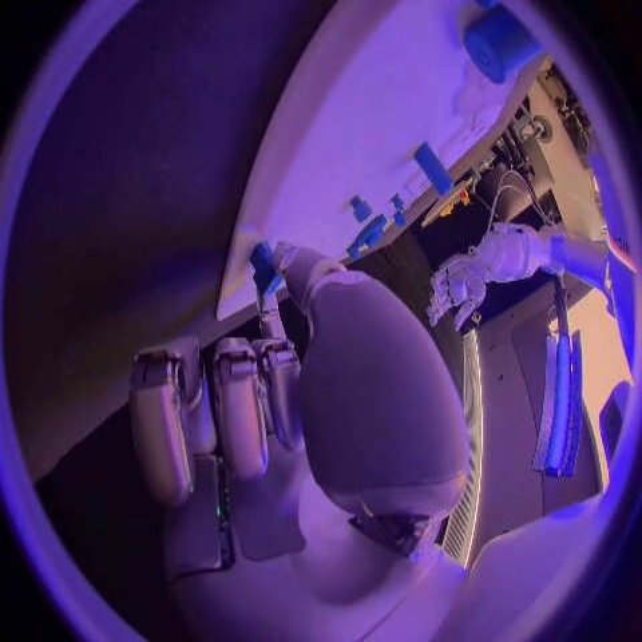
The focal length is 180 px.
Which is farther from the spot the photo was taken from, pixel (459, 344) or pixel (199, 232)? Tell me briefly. I think pixel (459, 344).
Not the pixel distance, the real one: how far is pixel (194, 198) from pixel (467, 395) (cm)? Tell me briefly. They're about 243.2 centimeters apart.
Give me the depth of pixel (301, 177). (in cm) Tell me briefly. Maybe 6.9 centimeters.
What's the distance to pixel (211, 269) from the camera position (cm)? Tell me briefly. Maybe 10.7 centimeters.
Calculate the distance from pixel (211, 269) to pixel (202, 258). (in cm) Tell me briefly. About 1.5 centimeters, straight-line.
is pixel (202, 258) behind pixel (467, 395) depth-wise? No.
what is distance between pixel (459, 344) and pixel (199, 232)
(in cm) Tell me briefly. About 281.5 centimeters, straight-line.
